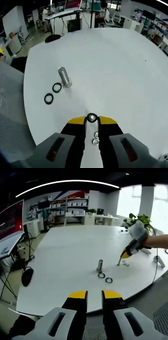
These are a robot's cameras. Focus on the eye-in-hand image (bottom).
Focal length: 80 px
Which object, pixel (130,301) or the stud at (100,265), has more distance to the camera?
Answer:
the stud at (100,265)
For this image, determine the depth of the counter at (63,255). A rough figure will do.
Answer:
about 485mm
Which is closer to the camera if you compare pixel (103,201) and pixel (90,292)?
Answer:
pixel (90,292)
In the actual world, the counter at (63,255) is how far from the stud at (100,265)? A rough figure will do.
Answer:
about 254mm
please estimate depth for pixel (94,200)
A rough figure will do.
Answer:
about 4595mm
